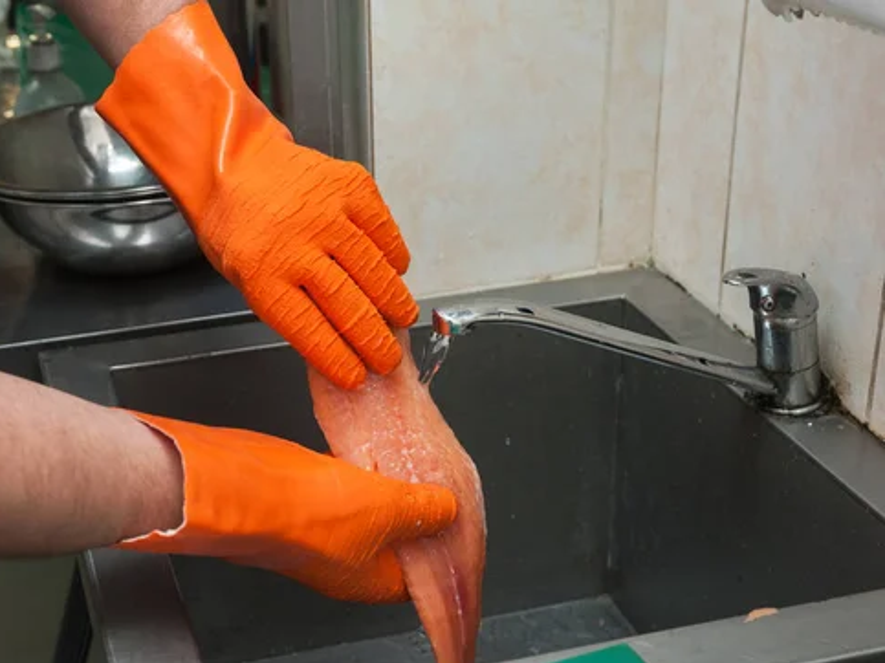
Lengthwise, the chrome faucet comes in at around 0.28 m.
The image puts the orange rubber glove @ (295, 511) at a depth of 1.30 m.
